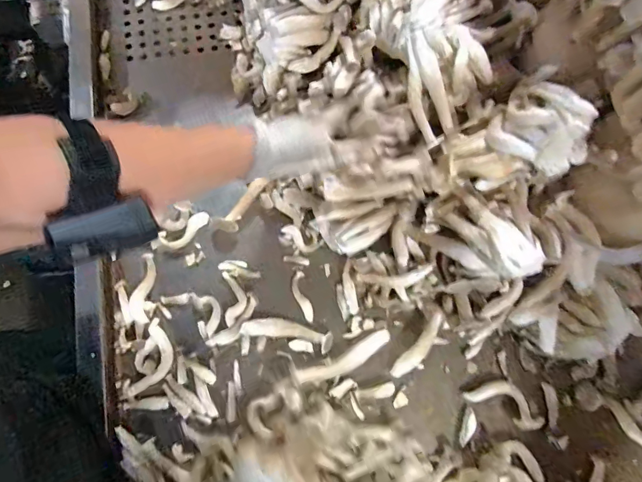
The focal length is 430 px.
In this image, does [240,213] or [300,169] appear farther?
[240,213]

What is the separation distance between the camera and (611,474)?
19.26 inches

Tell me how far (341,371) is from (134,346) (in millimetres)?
239

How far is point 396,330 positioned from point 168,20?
1.776ft

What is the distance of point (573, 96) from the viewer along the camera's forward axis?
365 mm

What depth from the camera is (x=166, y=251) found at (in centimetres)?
52.0

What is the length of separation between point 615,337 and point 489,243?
0.576ft

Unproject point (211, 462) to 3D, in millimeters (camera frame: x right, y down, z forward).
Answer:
(-117, 235, 453)

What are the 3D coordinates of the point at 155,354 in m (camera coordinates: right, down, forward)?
(-0.190, 0.130, 0.484)

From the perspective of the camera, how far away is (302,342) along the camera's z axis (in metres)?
0.497

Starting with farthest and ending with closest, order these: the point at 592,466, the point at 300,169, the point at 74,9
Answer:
the point at 74,9 → the point at 592,466 → the point at 300,169

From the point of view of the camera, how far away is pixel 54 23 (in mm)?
1293

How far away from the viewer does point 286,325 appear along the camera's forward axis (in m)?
0.493

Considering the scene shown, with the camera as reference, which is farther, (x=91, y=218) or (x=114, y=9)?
(x=114, y=9)

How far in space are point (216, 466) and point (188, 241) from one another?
0.252 m

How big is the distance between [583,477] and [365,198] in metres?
0.382

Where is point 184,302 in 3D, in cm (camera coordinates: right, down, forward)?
(-16.3, 7.3, 50.2)

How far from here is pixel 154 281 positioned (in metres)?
0.509

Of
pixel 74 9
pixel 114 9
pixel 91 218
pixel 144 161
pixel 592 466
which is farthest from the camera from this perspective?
pixel 74 9

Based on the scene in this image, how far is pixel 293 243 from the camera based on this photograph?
51.8 cm

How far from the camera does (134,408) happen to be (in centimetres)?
46.8

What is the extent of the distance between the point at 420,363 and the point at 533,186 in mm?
230

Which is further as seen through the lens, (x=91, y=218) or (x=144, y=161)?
(x=144, y=161)
